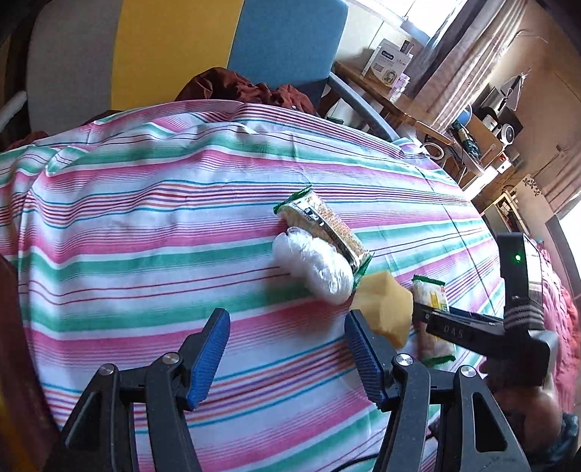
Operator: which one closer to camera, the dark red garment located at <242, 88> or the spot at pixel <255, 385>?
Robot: The spot at pixel <255, 385>.
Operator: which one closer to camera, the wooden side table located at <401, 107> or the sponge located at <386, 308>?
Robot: The sponge.
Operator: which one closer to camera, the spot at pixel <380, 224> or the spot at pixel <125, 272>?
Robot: The spot at pixel <125, 272>.
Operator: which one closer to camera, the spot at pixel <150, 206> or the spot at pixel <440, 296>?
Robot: The spot at pixel <150, 206>.
